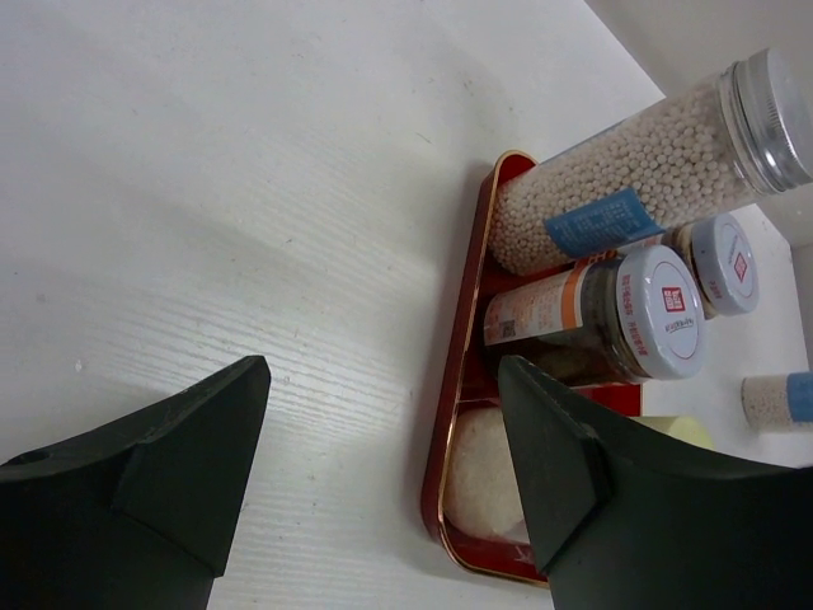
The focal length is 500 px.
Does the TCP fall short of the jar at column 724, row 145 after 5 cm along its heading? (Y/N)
Y.
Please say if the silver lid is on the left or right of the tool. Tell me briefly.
Right for the silver lid.
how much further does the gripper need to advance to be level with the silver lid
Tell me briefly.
8.9 cm from the fingertips.
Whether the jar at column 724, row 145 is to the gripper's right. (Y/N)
Y.
